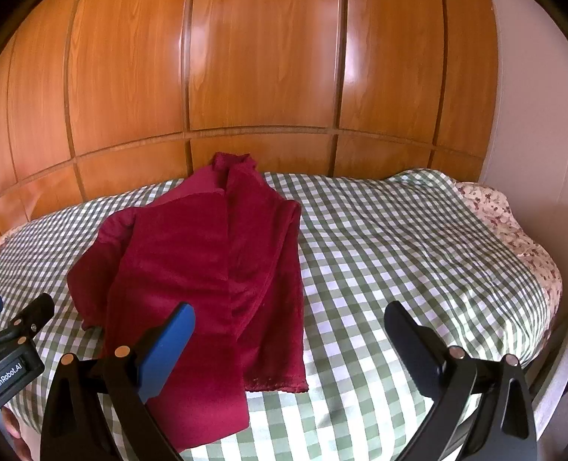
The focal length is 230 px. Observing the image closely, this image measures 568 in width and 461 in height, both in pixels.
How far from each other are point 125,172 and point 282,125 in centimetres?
47.1

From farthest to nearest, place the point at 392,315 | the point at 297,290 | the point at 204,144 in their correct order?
the point at 204,144 > the point at 297,290 > the point at 392,315

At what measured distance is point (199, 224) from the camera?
1.084 feet

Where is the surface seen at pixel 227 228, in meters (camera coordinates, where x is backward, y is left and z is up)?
(-0.350, 0.086, 0.004)

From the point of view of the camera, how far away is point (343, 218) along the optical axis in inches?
18.04

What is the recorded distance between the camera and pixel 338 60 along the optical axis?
491 mm

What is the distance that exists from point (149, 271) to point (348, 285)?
10.01 inches

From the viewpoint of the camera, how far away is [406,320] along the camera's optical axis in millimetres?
82

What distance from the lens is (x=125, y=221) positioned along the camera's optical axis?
35.4 centimetres

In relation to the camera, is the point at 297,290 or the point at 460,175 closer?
the point at 297,290

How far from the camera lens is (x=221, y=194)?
429mm

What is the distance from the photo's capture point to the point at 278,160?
63.5 cm

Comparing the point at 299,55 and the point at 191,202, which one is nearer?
the point at 191,202

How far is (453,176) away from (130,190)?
119.6 cm

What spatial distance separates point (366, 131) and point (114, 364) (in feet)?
2.411

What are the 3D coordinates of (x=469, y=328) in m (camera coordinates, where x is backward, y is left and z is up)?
(-0.238, -0.276, -0.139)

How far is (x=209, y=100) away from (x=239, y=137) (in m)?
0.133

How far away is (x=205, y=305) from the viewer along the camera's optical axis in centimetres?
21.5

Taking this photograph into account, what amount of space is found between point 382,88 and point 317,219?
0.471m

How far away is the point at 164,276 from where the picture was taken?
0.228 m

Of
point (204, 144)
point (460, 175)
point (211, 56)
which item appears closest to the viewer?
point (211, 56)

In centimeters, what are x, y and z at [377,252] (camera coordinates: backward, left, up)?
(-36.8, -15.7, -3.6)

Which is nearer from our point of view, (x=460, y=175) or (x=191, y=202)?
(x=191, y=202)
